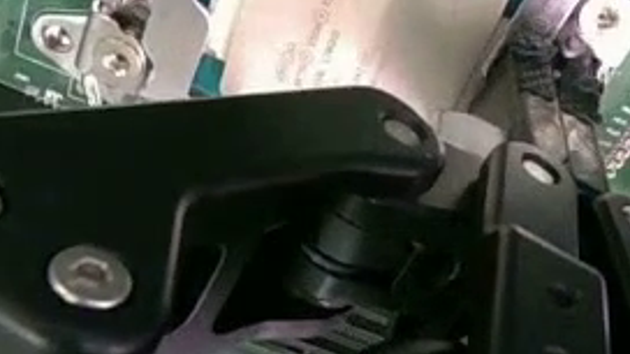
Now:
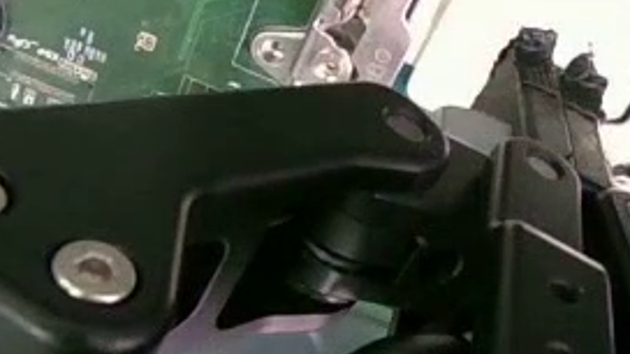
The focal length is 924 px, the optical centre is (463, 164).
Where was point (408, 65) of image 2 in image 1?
[211, 55]
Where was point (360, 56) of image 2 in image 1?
[150, 44]
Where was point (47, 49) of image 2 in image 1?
out of view
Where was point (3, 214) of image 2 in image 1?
on the gripper
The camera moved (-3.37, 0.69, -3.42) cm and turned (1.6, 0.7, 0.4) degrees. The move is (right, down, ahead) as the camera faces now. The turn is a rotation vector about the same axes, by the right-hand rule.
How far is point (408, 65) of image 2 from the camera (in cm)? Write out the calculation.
In image 1: (211, 55)
Lens distortion: small
With the camera's turn undone = (211, 55) rotated by (-1.6, -0.7, -0.4) degrees = (199, 83)
Disparity in x = 199 − 408 = -209 px
Pixels from centre = 199 − 463 = -264 px
Depth = (focal length × move right − pixels from centre × move ahead) ÷ disparity = (924 × (-3.37) − (-264) × (-3.42)) ÷ (-209) = (-3113.88 − 902.88) ÷ (-209) = -4016.76 ÷ (-209) = 19.2 cm
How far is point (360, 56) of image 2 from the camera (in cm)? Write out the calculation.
In image 1: (150, 44)
Lens distortion: small
With the camera's turn undone = (150, 44) rotated by (-1.6, -0.7, -0.4) degrees = (138, 72)
Disparity in x = 138 − 360 = -222 px
Pixels from centre = 138 − 463 = -325 px
Depth = (focal length × move right − pixels from centre × move ahead) ÷ disparity = (924 × (-3.37) − (-325) × (-3.42)) ÷ (-222) = (-3113.88 − 1111.5) ÷ (-222) = -4225.38 ÷ (-222) = 19.0 cm
